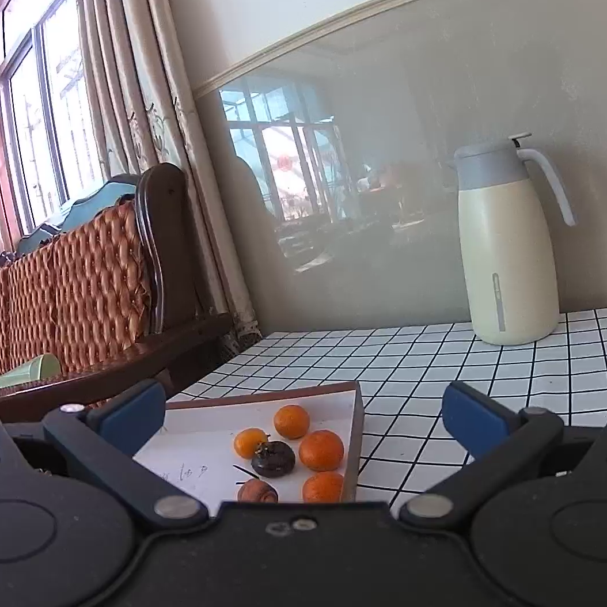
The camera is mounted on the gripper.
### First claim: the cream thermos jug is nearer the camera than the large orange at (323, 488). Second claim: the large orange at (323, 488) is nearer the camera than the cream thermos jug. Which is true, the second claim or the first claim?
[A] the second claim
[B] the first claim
[A] the second claim

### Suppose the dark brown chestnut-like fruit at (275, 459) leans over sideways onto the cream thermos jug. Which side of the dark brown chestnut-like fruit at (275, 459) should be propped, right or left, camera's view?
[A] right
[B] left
[A] right

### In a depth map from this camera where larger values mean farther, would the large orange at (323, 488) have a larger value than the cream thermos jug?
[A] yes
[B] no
[B] no

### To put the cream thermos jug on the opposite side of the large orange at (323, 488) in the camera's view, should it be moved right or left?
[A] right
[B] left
[B] left

